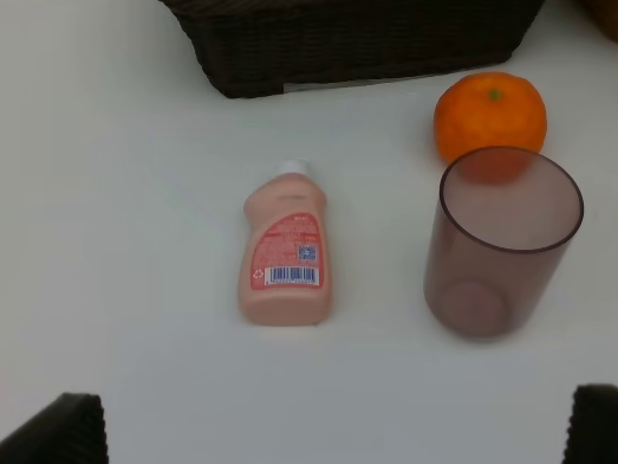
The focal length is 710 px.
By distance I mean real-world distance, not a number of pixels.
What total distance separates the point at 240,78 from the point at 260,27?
4.9 centimetres

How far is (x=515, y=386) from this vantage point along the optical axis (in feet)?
1.30

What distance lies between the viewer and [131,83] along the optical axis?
541 millimetres

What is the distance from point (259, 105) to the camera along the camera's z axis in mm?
529

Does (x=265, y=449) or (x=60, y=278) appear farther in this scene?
(x=60, y=278)

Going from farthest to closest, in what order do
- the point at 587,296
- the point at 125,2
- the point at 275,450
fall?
the point at 125,2
the point at 587,296
the point at 275,450

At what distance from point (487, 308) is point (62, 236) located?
0.26m

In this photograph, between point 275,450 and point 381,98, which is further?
point 381,98

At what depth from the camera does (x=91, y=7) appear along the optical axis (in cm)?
59.6

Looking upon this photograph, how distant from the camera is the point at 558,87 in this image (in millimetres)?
547

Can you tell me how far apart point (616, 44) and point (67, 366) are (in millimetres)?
475

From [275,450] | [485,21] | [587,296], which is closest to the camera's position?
[275,450]

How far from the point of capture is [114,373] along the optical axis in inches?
15.67

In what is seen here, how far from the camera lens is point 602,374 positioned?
401 millimetres

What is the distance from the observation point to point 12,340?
0.41 metres

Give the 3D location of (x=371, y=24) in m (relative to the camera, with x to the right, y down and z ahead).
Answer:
(0.043, -0.142, 0.493)

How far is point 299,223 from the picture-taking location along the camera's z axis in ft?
1.41

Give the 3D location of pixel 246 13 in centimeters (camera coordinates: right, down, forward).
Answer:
(-4.0, -13.8, 45.8)

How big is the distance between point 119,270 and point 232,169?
10.5 cm

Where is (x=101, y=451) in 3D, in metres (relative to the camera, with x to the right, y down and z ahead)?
(-0.034, 0.036, 0.119)

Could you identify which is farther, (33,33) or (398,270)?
(33,33)

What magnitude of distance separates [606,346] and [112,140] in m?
0.35

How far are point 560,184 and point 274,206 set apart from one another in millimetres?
167
